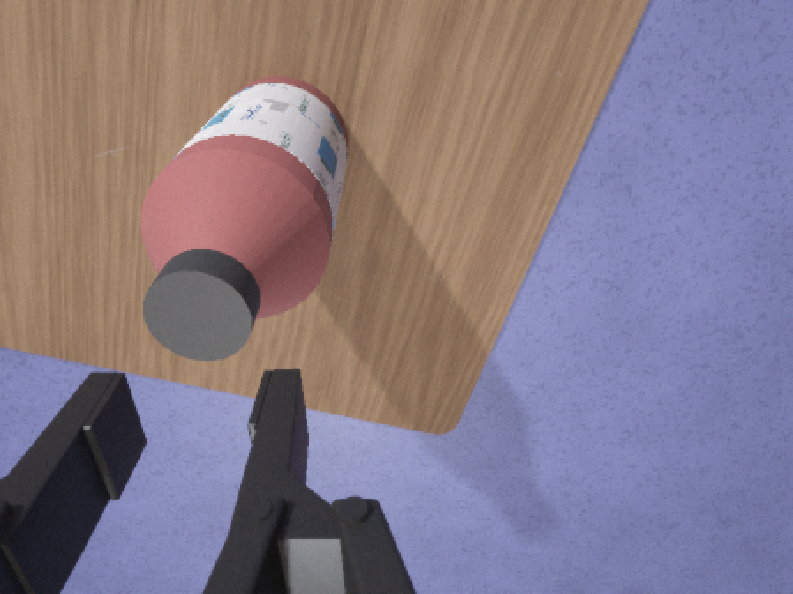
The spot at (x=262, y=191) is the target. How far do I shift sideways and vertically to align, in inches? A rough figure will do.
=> Right by 0 in and up by 1 in
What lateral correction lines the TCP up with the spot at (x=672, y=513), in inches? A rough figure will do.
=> Right by 10 in
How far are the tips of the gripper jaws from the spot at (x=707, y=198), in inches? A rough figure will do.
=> Roughly 11 in
